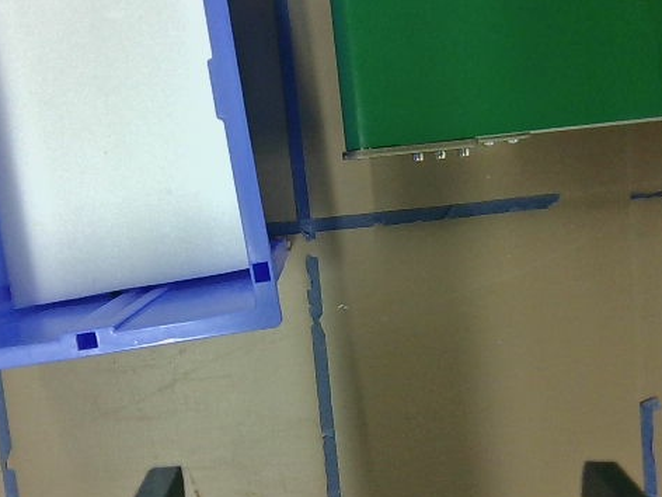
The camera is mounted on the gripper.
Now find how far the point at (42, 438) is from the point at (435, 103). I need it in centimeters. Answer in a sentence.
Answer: The point at (42, 438) lies at a distance from the point at (435, 103) of about 37.8 cm.
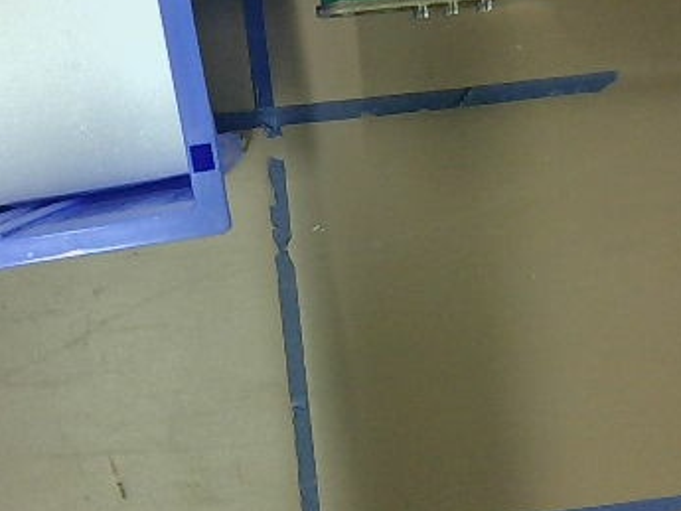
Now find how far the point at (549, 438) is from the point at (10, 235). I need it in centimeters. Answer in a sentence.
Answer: The point at (549, 438) lies at a distance from the point at (10, 235) of about 31.1 cm.
